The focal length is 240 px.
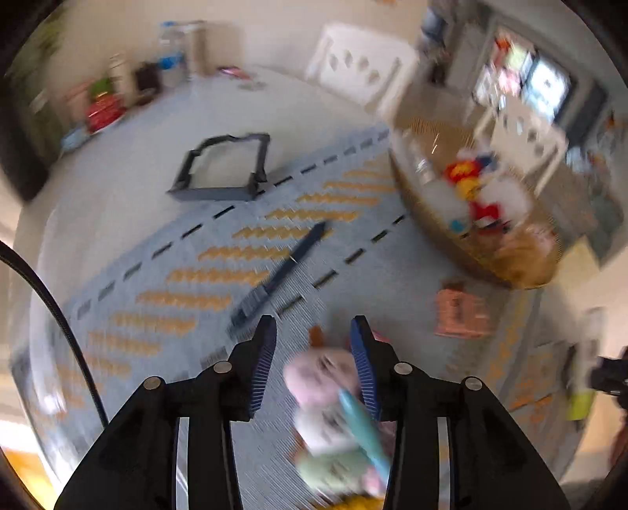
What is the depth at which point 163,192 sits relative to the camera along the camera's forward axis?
25.5 cm

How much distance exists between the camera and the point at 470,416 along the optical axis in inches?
1.93

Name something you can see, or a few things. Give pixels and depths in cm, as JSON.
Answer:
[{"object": "dark blue pen", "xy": [287, 267], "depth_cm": 21.9}, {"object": "orange box", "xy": [461, 314], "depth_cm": 18.9}, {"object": "light blue pen", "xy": [363, 428], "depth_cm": 12.4}, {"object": "black tray", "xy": [224, 169], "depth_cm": 28.3}, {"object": "wicker basket", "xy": [416, 196], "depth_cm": 18.8}]

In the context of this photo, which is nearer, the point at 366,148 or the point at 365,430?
the point at 365,430

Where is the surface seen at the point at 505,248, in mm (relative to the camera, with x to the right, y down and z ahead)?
(176, -12, 166)

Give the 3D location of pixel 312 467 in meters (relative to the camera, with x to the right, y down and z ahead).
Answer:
(0.001, 0.136, 0.117)

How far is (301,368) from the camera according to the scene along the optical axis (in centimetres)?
15.4

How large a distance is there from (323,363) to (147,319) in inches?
6.32

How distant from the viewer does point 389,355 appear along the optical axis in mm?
88

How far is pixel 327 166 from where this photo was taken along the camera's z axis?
0.296 m

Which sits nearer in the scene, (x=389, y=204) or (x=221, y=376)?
(x=221, y=376)

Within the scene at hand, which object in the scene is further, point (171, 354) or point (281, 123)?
point (281, 123)

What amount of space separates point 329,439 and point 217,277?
0.534 feet

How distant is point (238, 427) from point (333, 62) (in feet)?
2.844

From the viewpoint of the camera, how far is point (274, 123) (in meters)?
0.350

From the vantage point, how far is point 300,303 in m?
0.203

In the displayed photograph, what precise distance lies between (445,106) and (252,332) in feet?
13.052

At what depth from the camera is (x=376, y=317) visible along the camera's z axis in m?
0.203
